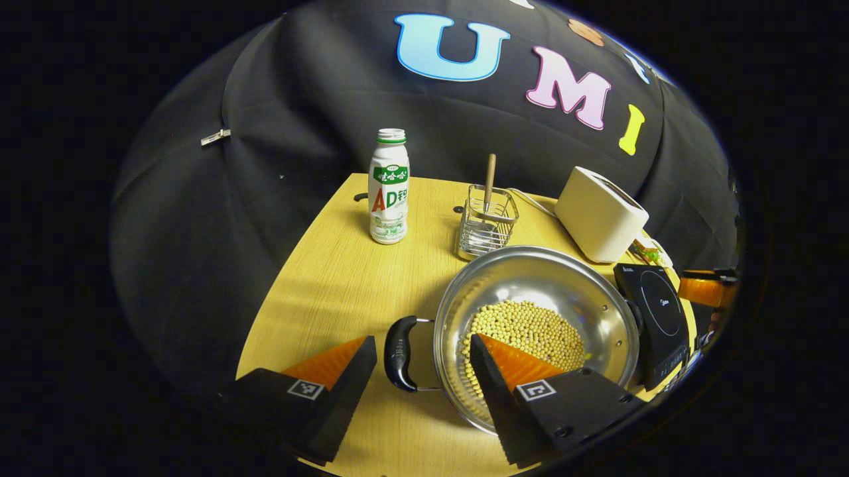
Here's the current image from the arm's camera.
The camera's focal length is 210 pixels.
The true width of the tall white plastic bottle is 5cm.
